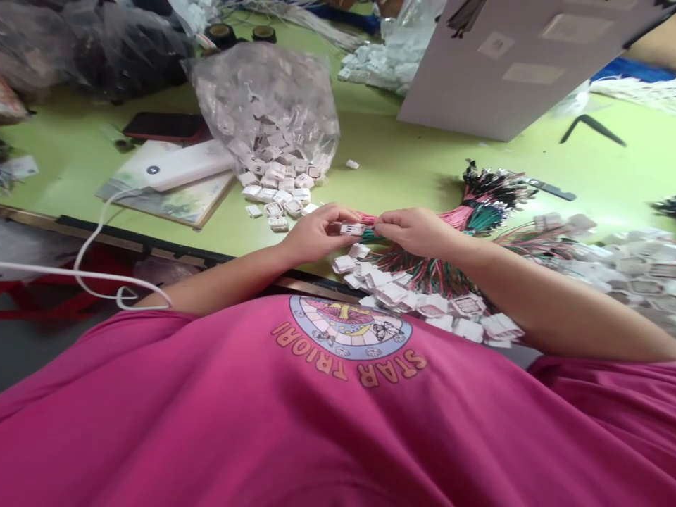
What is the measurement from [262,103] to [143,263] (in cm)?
91.3

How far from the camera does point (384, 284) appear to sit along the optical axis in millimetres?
277

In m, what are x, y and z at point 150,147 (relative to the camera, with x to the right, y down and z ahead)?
(-0.336, -0.250, 0.375)

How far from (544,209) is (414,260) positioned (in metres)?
0.293

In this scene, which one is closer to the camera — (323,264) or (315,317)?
(315,317)

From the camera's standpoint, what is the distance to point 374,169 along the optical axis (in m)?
0.425

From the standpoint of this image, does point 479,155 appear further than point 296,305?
Yes

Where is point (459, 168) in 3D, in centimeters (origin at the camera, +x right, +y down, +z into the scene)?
(22.9, -21.1, 43.8)

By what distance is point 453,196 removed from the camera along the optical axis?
0.422 meters

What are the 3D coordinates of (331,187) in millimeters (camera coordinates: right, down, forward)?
(-13, -161, 407)

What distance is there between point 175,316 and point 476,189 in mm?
502

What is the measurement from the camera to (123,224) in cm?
35.7

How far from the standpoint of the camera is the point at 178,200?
0.358m

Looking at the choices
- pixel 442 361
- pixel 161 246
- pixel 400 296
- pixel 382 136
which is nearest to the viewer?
pixel 442 361

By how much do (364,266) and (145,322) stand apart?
269 millimetres

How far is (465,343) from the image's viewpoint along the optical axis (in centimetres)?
23.6

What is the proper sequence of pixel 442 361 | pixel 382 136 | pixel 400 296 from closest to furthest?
pixel 442 361
pixel 400 296
pixel 382 136

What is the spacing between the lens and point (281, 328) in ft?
0.639

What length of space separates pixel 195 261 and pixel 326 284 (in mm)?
220

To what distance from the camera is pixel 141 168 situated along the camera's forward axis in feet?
1.148

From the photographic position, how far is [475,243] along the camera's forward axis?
0.247 m

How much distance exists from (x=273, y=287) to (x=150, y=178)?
1.010 feet

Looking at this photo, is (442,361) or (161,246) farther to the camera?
(161,246)
